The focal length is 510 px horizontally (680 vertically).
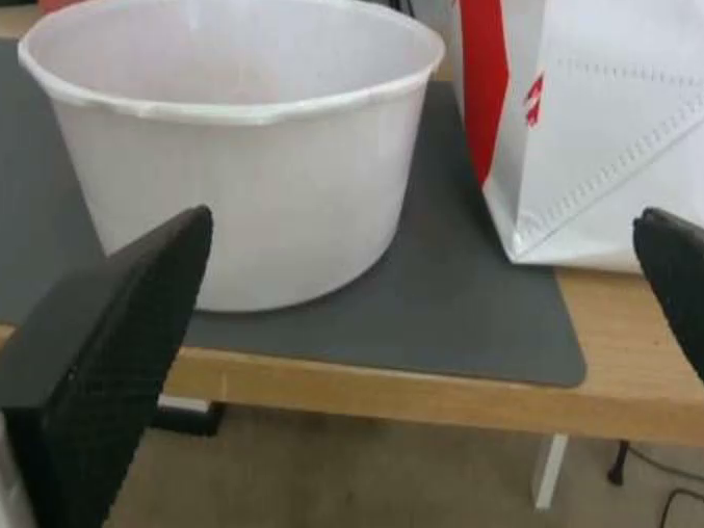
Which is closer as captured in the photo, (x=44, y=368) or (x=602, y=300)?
(x=44, y=368)

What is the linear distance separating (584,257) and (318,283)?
14.6 cm

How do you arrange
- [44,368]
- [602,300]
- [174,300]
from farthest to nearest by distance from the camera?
[602,300]
[174,300]
[44,368]

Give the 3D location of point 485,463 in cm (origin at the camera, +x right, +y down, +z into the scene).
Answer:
(32.5, 36.2, 123.3)

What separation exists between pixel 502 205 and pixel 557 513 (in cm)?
104.8

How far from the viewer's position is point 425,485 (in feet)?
3.868

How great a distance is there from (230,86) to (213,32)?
0.103 ft

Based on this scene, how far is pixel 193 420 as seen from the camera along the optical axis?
123.2cm

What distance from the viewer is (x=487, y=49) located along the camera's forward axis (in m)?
0.279

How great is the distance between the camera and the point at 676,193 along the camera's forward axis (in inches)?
9.91

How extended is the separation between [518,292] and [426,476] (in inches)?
38.43

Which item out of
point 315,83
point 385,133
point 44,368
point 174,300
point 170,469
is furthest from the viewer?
point 170,469

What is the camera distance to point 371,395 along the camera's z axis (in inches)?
9.66

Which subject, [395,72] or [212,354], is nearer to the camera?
[212,354]

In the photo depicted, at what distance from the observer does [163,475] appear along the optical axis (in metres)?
1.164

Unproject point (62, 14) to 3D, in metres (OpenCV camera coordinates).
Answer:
(-0.170, -0.111, 0.300)

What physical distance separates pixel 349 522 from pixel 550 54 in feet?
3.305

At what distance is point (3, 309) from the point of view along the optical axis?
27.1cm

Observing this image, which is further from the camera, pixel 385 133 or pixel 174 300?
pixel 385 133

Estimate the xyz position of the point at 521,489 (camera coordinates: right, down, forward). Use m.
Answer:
(0.400, 0.396, 1.189)

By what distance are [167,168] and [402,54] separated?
0.168 metres

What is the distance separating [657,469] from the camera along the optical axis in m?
1.246

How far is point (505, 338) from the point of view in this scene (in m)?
0.265
